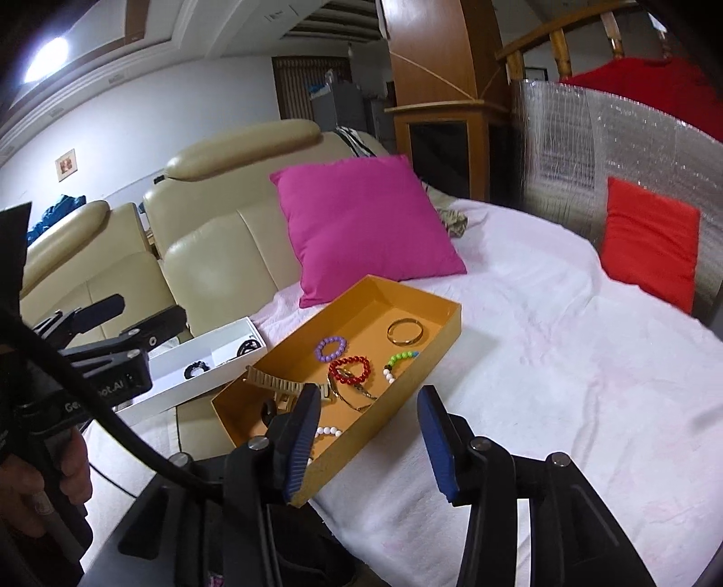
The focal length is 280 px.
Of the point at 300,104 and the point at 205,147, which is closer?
the point at 205,147

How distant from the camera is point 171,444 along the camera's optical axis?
1.061ft

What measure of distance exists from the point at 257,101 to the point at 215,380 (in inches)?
171.96

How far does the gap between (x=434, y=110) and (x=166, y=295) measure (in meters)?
1.063

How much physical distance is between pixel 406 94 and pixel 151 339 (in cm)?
116.8

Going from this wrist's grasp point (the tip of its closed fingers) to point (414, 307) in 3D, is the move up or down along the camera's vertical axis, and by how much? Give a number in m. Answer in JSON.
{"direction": "up", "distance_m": 0.053}

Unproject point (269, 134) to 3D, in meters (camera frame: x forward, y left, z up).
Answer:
(0.639, 0.279, 0.527)

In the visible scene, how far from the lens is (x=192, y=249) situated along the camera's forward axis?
1.792 feet

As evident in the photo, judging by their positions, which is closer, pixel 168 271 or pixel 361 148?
pixel 168 271

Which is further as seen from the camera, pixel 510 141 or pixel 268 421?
pixel 510 141

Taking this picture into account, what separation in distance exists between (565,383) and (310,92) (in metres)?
4.976

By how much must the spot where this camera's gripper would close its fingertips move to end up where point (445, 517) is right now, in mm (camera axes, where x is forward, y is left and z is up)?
(101, -84, -177)

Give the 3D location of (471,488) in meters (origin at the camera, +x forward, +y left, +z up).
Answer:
(0.064, -0.030, -0.049)

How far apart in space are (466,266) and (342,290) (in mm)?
328

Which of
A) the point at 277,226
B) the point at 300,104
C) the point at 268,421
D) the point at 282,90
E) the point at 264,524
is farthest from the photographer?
the point at 300,104

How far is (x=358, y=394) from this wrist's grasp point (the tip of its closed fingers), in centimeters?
25.5

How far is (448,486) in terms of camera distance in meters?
0.071

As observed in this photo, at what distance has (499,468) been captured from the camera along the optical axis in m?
0.066

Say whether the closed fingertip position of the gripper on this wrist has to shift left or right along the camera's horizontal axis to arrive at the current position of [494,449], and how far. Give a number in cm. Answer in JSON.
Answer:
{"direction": "right", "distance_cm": 4.0}

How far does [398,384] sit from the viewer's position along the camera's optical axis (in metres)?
0.323

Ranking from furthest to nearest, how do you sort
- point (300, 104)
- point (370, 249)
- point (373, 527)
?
point (300, 104) > point (370, 249) > point (373, 527)

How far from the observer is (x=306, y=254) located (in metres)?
0.552

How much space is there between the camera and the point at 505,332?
0.421 m

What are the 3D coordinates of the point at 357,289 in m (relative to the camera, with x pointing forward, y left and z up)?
(0.494, 0.015, 0.049)

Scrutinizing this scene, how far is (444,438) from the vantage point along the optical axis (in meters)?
0.084

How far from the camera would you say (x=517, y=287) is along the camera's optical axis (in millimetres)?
537

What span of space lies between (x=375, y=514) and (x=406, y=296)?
13.33 inches
